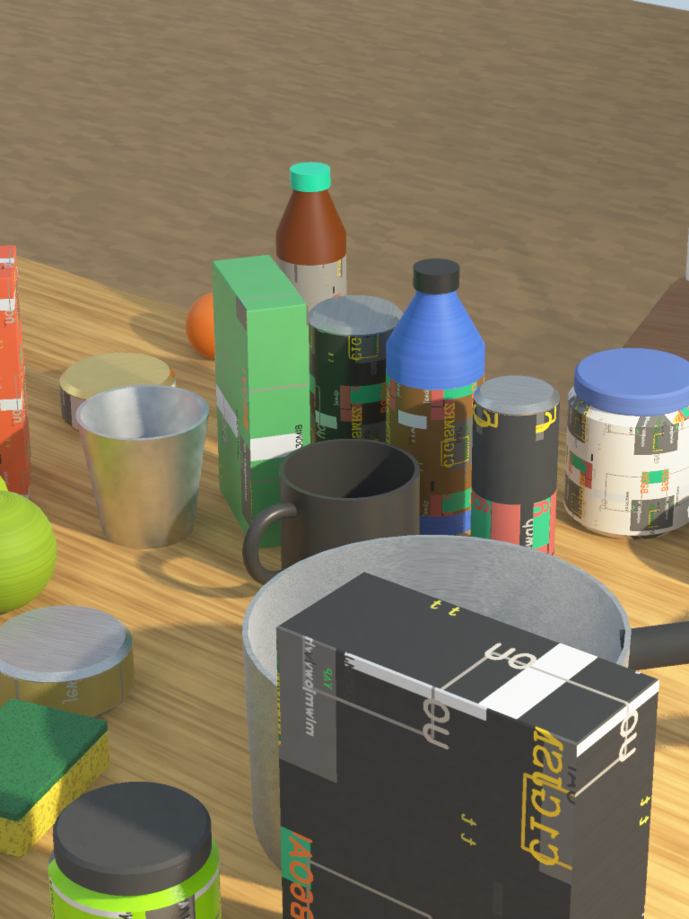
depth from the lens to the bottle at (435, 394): 1.5 metres
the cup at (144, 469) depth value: 1.5 metres
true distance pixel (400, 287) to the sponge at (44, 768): 3.3 metres
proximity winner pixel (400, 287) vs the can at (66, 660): the can at (66, 660)
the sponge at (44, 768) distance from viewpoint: 1.2 metres
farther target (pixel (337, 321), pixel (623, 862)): pixel (337, 321)
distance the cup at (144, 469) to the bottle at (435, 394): 0.2 metres
